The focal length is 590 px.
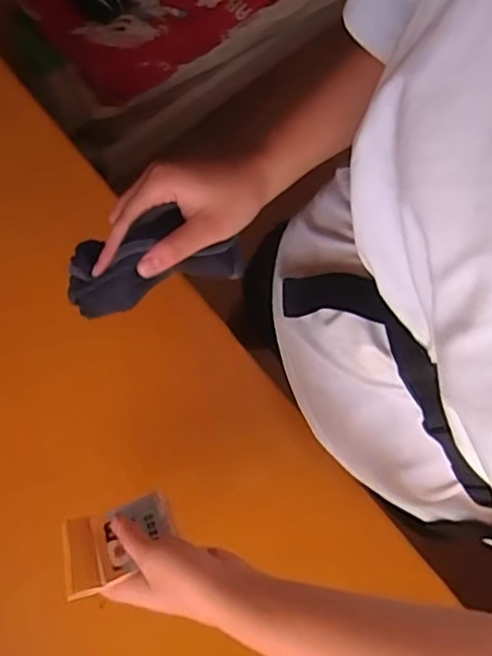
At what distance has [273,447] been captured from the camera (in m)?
0.687

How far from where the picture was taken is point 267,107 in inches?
58.97

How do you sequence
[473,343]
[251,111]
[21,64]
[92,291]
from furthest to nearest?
[251,111] → [21,64] → [92,291] → [473,343]

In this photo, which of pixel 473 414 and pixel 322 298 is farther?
pixel 322 298

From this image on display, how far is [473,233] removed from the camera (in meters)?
0.289

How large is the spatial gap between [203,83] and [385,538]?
2.846 feet

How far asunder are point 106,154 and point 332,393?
2.583 ft

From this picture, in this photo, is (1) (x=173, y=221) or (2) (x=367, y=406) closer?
(1) (x=173, y=221)

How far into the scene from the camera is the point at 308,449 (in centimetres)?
68.6

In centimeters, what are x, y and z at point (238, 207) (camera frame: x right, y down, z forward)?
(-0.7, -8.7, 41.4)

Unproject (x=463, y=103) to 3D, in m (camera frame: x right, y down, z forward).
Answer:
(0.097, -0.104, 0.277)

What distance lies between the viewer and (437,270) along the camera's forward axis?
0.320 m

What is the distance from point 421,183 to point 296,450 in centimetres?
43.0

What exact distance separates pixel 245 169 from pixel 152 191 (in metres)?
0.070

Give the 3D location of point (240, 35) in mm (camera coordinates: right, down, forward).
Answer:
(-7, -554, 1048)

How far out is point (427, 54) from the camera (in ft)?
0.948

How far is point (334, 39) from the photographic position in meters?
1.462

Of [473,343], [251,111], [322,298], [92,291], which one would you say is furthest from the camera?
[251,111]

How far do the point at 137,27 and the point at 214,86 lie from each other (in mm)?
255

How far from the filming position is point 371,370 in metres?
0.447

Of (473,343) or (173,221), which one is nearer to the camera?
(473,343)

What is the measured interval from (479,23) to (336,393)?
1.058ft

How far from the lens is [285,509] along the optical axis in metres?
0.663
